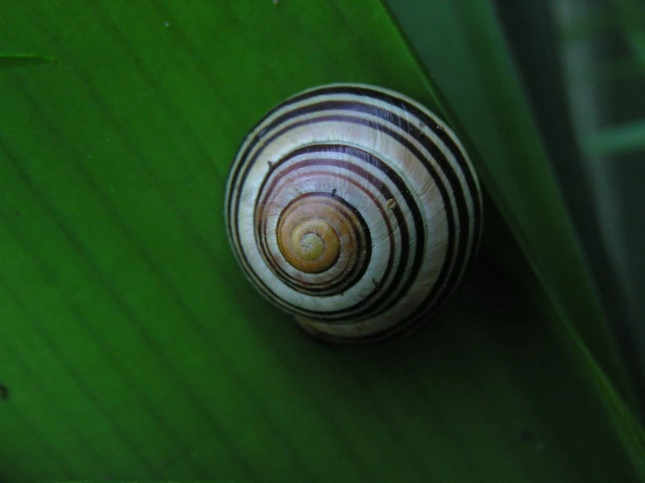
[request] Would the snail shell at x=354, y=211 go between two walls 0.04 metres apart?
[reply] Yes
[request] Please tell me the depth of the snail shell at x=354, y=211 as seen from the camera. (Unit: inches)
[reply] 2.3
